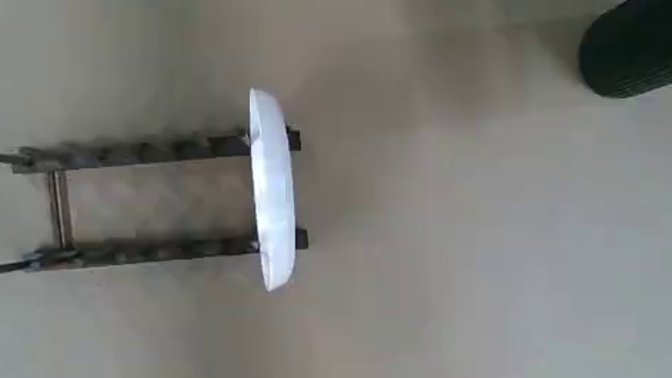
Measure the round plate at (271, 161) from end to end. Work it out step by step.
True span ≈ 16.5 cm
Endpoints: (265, 92), (281, 285)
Apparent span = sqrt((281 - 265)^2 + (285 - 92)^2) = 194 px
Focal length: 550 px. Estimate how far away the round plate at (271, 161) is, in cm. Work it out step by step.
Distance = focal length * true span / apparent span = 550 * 16.5 / 194 = 46.8 cm
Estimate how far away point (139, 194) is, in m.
0.610
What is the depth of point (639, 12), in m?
0.509
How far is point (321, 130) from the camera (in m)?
0.608
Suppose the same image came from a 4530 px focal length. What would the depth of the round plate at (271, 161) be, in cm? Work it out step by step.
Distance = focal length * true span / apparent span = 4530 * 16.5 / 194 = 385.3 cm
